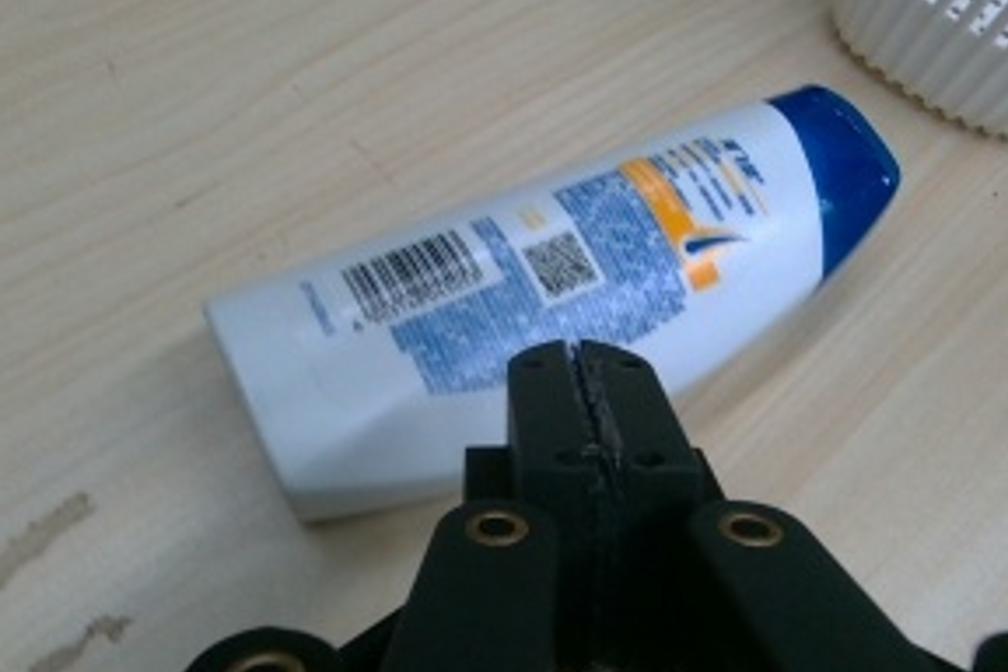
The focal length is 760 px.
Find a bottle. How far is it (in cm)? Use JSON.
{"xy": [649, 253], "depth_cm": 16.6}
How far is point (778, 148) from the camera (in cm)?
18.1
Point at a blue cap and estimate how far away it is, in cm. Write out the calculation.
Location: (855, 169)
Edges: (821, 90), (864, 231)
Span in pixels = √((864 - 821)² + (231 - 90)²) = 147 px
Physical span ≈ 3.8 cm
Depth = focal length × physical span / span in pixels = 760 × 3.8 / 147 = 19.6 cm
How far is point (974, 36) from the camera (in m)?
0.217
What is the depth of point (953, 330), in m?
0.211
